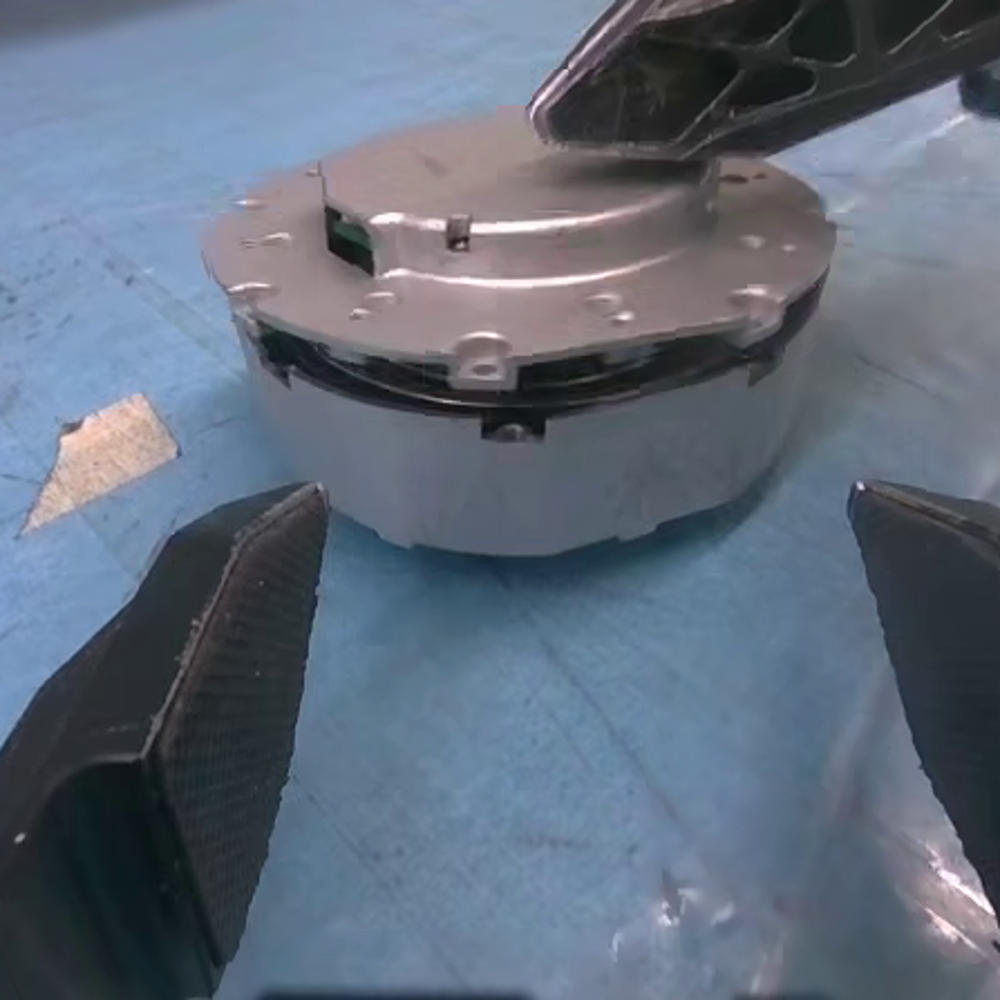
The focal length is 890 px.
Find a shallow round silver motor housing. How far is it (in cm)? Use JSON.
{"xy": [524, 350], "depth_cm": 10.3}
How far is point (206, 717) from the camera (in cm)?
6.6
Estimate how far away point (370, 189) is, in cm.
12.7
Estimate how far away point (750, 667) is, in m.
0.122
